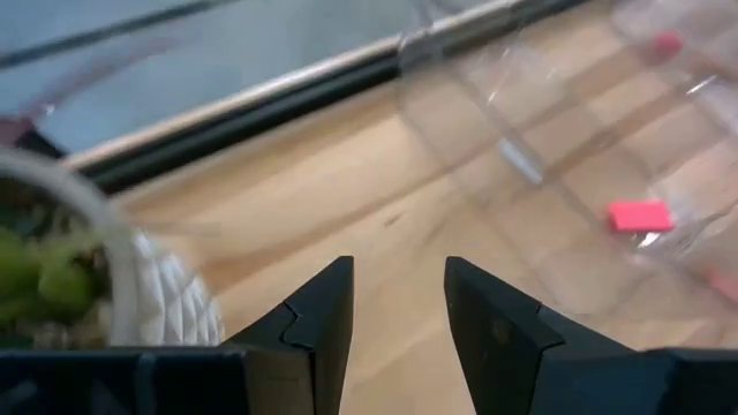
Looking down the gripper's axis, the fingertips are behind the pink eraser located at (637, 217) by 15.7 cm.
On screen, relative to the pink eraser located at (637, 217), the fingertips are lower.
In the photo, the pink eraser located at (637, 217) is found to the right of the gripper.
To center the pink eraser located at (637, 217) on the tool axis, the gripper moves 18.3 cm right and 4.1 cm down.
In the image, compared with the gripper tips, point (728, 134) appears higher.
